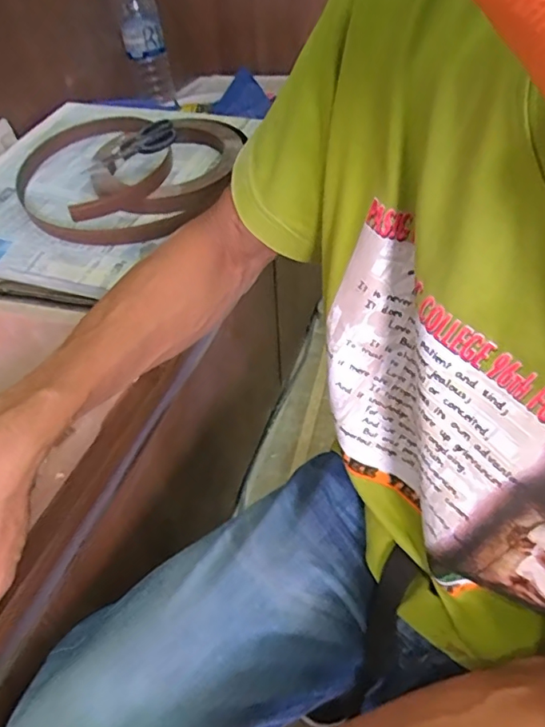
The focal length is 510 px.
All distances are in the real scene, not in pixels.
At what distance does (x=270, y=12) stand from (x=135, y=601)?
1442mm

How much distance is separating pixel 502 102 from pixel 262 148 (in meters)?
0.174

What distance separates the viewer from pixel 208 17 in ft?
4.543

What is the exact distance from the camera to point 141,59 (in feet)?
3.632

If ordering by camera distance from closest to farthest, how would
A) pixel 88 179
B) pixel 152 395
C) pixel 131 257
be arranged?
1. pixel 152 395
2. pixel 131 257
3. pixel 88 179

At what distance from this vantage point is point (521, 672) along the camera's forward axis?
0.963ft

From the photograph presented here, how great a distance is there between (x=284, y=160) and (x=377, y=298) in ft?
0.339

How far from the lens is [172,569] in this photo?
388 millimetres

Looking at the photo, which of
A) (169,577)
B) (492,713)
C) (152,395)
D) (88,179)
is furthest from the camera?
(88,179)

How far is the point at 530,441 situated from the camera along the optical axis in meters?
0.234

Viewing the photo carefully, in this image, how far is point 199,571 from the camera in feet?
1.232

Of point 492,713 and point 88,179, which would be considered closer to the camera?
point 492,713

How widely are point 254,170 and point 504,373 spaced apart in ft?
0.680

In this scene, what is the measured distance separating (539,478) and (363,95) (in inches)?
7.89

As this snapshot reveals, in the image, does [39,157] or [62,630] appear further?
[39,157]

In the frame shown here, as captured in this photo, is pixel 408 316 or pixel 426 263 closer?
pixel 426 263

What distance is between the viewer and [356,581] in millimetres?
398

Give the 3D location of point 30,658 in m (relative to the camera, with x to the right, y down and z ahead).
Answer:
(-0.173, 0.212, 0.353)

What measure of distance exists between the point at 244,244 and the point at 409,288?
0.145m

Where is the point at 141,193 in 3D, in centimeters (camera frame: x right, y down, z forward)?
(-15.8, -20.4, 61.9)

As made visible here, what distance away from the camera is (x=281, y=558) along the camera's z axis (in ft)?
1.278

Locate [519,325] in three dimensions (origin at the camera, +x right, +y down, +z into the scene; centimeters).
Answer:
(10.3, -1.5, 21.8)

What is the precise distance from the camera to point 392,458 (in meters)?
0.366
